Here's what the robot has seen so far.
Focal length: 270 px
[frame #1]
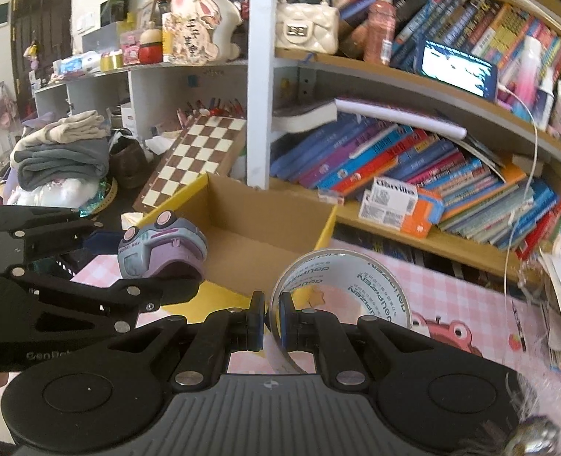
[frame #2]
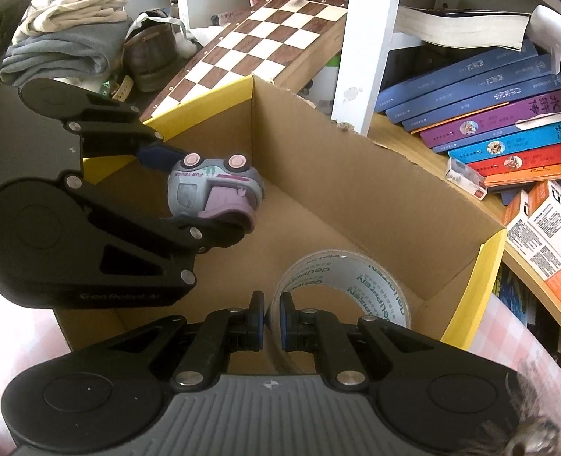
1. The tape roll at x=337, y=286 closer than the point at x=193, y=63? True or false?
True
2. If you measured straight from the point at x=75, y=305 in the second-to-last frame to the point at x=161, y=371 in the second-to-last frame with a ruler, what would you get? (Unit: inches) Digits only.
2.8
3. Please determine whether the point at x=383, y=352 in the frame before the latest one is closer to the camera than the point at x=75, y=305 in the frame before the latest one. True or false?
True
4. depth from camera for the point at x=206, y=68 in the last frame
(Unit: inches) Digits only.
11.3
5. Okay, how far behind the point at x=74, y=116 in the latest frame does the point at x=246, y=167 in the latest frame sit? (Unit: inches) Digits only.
2.2
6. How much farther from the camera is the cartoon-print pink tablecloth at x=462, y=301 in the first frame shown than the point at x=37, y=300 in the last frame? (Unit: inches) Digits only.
14.1
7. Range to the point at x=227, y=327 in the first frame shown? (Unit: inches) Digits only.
3.3
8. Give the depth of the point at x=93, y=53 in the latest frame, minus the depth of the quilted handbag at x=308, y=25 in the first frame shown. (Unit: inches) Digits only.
-4.2
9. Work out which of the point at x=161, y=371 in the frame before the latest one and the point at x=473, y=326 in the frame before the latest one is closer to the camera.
point at x=161, y=371 in the frame before the latest one
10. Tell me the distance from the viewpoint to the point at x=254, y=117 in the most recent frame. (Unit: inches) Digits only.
9.7
